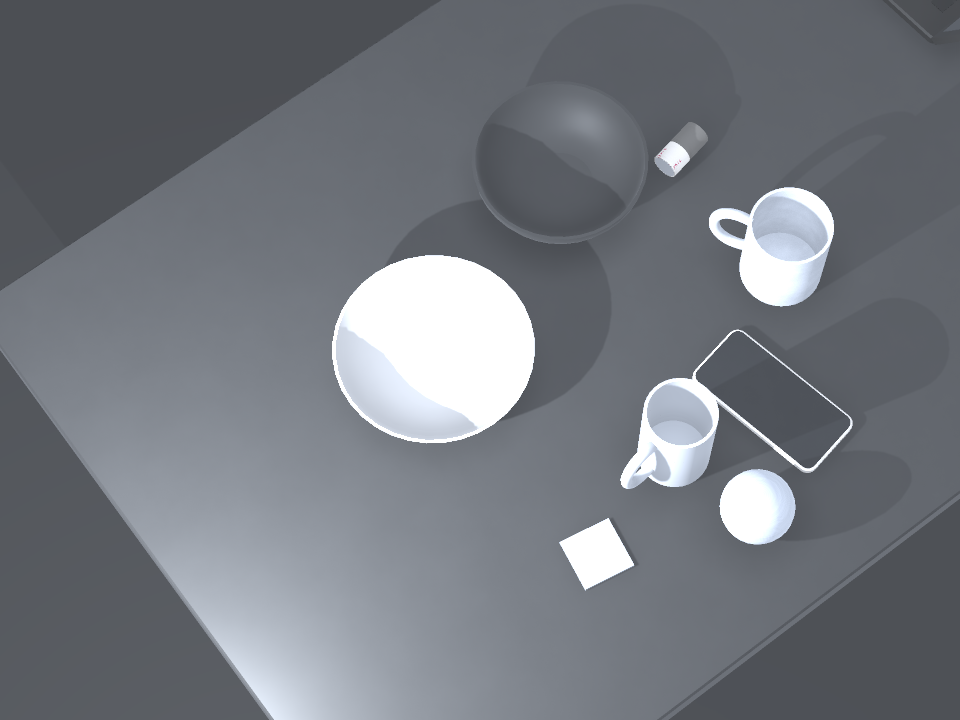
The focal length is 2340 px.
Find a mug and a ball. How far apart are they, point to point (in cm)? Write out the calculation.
Mug: pixel (780, 244), depth: about 221.0 cm
Ball: pixel (757, 506), depth: about 205.0 cm
Gap across the image: about 24.0 cm
Depth gap = 221.0 - 205.0 = 16.0 cm
Straight-line distance = sqrt(gap across the image^2 + depth gap^2) = sqrt(24.0^2 + 16.0^2) = 28.8 cm
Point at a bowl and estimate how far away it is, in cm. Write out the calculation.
Location: (433, 349)
Opposite edges: (333, 349), (534, 349)
Apparent span = 534 - 333 = 201 px
Physical span: about 18.2 cm
Depth = focal length * physical span / apparent span = 2340 * 18.2 / 201 = 211.9 cm
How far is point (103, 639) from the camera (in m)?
2.868
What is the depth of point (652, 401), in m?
2.069
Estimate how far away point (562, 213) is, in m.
2.225
